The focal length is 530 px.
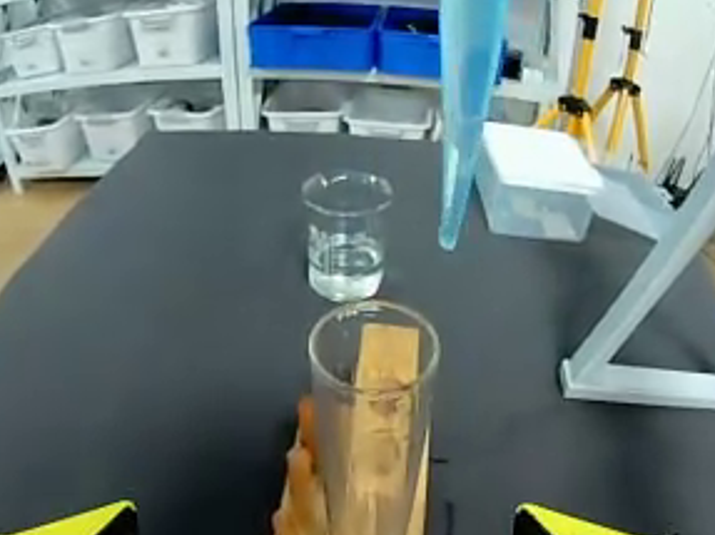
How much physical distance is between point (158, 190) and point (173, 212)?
6.1 cm

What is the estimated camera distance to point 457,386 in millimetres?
340

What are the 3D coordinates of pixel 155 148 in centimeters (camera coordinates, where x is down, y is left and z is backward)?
(-16.1, 25.8, -63.8)

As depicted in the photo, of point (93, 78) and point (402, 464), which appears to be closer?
point (402, 464)

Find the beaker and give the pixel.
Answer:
[345, 232]

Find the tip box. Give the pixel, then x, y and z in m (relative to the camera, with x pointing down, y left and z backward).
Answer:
[541,182], at (-0.080, -0.168, -0.457)

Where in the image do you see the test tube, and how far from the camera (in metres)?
(369, 446), 0.083 metres

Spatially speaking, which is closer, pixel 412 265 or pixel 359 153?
pixel 412 265

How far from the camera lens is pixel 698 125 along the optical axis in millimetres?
2075

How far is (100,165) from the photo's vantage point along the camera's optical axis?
204.6 centimetres

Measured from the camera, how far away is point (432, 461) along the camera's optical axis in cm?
29.2

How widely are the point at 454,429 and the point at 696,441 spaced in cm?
18.2

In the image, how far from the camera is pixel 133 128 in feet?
6.366

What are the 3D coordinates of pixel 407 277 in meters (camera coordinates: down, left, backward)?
(0.008, -0.041, -0.434)

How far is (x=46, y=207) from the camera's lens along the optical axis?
6.584 feet

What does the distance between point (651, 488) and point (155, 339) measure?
0.359 metres

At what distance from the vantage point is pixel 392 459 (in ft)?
0.283

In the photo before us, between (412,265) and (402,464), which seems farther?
(412,265)

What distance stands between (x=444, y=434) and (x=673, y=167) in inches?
99.31

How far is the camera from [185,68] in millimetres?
1738
